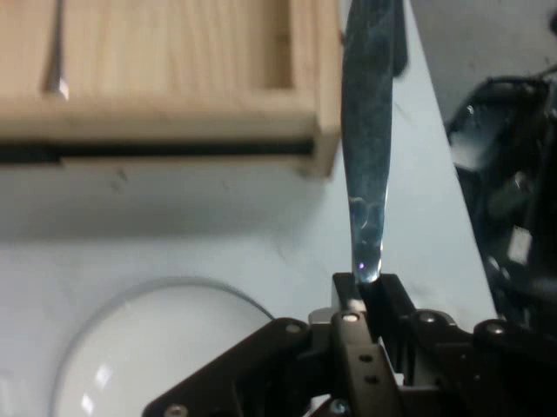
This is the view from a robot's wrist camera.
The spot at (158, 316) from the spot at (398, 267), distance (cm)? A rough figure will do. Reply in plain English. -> Roughly 18 cm in a straight line.
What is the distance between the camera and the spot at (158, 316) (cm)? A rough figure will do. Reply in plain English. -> It's 38 cm away.
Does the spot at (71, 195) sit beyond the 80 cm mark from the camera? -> no
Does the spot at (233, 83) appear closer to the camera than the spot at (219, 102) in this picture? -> no
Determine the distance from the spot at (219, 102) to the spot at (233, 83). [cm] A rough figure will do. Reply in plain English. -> It comes to 14 cm.
